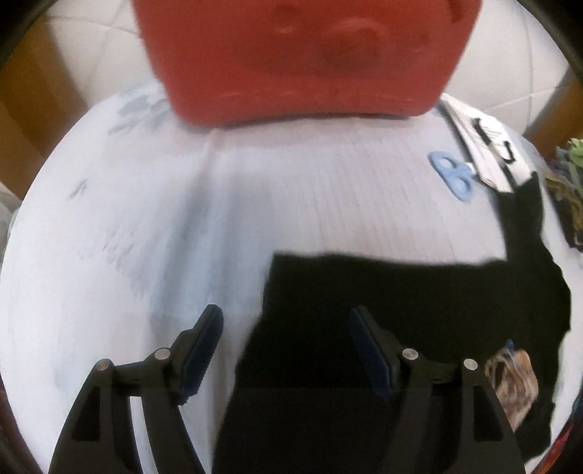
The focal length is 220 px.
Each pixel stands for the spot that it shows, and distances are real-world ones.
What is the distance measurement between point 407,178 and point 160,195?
22.9 centimetres

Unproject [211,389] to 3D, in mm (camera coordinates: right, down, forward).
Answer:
(-51, 95, 123)

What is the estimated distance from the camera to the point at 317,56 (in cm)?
12.0

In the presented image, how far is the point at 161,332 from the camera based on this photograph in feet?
0.438

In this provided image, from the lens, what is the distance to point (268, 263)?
155 millimetres

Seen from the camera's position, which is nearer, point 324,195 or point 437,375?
point 437,375

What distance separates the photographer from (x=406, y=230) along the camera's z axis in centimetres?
17.0

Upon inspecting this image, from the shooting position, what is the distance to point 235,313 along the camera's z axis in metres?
0.142

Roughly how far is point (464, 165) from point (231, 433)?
0.356 meters

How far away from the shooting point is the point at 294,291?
14.9 centimetres

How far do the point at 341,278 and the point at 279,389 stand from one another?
0.285 ft

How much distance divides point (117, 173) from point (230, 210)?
0.149m

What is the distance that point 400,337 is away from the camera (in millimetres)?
138

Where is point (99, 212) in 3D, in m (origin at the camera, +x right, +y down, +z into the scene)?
(-0.189, -0.036, 0.164)

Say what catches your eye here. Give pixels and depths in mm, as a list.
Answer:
- pale floral tablecloth [127,255]: 151 mm
- red bag [302,54]: 117 mm
- black T-shirt [419,310]: 145 mm

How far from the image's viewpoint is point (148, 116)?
0.212 metres

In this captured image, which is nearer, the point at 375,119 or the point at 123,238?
the point at 123,238

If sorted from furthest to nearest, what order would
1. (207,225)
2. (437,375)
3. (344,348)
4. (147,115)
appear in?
1. (147,115)
2. (207,225)
3. (344,348)
4. (437,375)
